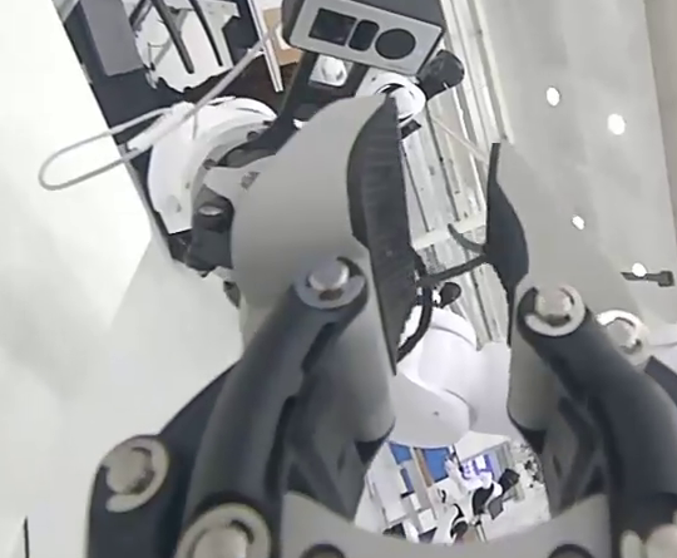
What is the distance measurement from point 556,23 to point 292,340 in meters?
5.993

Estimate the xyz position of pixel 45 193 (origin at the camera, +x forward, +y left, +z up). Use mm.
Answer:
(503, 227, 68)

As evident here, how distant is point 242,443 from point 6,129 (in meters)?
0.477

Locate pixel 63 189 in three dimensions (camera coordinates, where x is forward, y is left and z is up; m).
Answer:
(0.532, 0.227, 0.075)

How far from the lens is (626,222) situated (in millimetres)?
5497

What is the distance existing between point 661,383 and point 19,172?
491 mm

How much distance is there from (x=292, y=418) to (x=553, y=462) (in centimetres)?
3.7

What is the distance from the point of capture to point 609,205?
219.22 inches

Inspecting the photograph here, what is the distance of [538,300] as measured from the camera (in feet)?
0.287

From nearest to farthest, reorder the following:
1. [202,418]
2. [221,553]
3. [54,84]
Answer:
1. [221,553]
2. [202,418]
3. [54,84]

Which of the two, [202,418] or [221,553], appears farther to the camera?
[202,418]

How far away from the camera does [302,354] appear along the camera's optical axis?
0.087 metres

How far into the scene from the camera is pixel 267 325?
0.092 meters

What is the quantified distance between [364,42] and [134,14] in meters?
1.265

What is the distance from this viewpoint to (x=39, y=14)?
575mm

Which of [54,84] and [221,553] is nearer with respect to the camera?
[221,553]

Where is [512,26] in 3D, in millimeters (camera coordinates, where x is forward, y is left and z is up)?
(5546, -1716, 2505)

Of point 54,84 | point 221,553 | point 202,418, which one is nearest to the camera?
point 221,553

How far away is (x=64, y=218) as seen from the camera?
52.2cm

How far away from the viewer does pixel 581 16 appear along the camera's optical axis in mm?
4782

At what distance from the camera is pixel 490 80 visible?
5.903 metres

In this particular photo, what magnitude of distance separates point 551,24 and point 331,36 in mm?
5858
